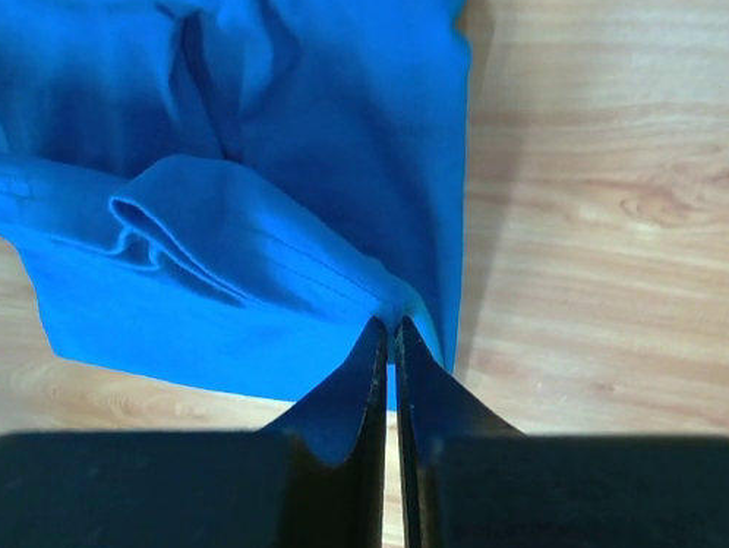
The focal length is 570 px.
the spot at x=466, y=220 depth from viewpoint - 8.9 inches
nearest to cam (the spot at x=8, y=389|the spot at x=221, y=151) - The spot at x=221, y=151
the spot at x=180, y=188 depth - 7.2 inches
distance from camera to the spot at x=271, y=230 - 7.2 inches
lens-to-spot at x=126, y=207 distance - 7.4 inches
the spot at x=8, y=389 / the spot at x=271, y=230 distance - 13.1 inches
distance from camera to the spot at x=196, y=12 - 7.6 inches
